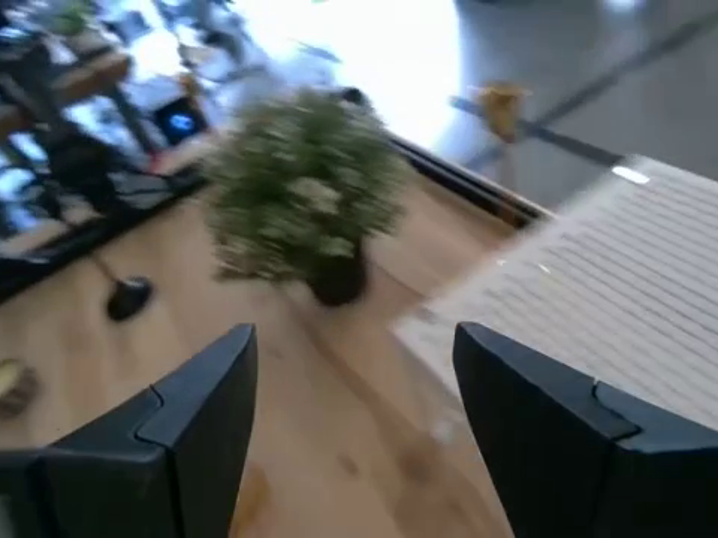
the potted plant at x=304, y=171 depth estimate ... 14.5 in
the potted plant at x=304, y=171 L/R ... left
